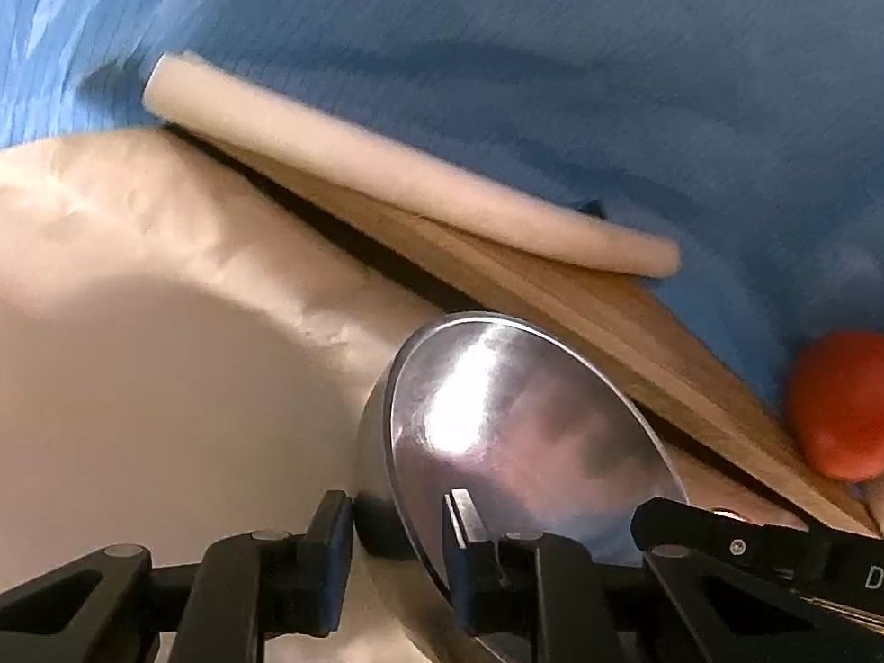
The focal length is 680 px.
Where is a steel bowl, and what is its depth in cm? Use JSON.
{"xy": [487, 407], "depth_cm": 21.7}
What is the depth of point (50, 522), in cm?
16.9
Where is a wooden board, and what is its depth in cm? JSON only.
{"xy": [612, 321], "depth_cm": 26.5}
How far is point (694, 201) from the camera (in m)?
0.29
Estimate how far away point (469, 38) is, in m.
0.24
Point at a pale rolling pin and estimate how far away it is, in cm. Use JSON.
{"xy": [188, 94], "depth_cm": 20.2}
